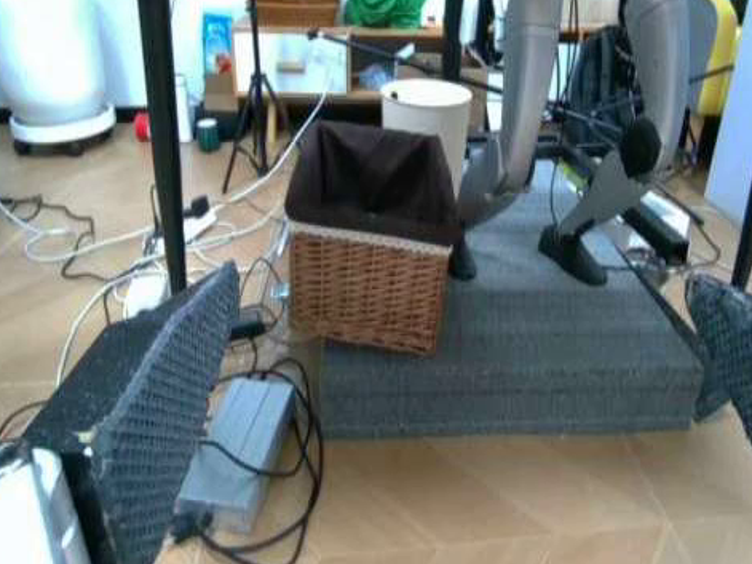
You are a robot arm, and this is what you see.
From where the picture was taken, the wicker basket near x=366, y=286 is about 98.4 centimetres away.
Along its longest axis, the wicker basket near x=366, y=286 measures 29.3 centimetres.
